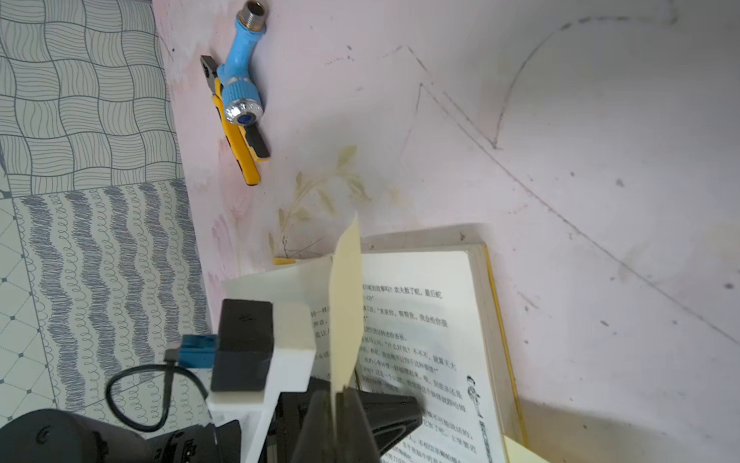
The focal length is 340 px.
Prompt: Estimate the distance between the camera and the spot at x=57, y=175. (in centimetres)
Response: The scene depth at the spot at x=57, y=175 is 51.0 centimeters.

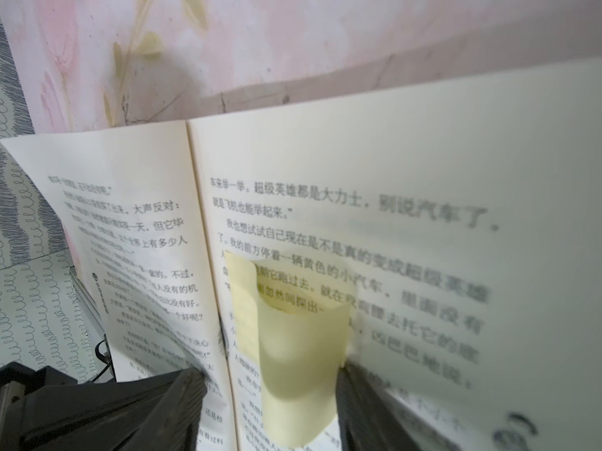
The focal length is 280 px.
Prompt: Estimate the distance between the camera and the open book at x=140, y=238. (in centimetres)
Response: The scene depth at the open book at x=140, y=238 is 11.7 centimeters.

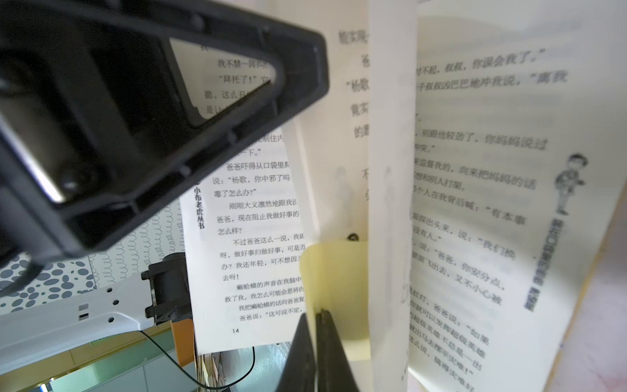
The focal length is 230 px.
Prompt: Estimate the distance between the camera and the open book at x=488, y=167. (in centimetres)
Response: The scene depth at the open book at x=488, y=167 is 10.7 centimeters.

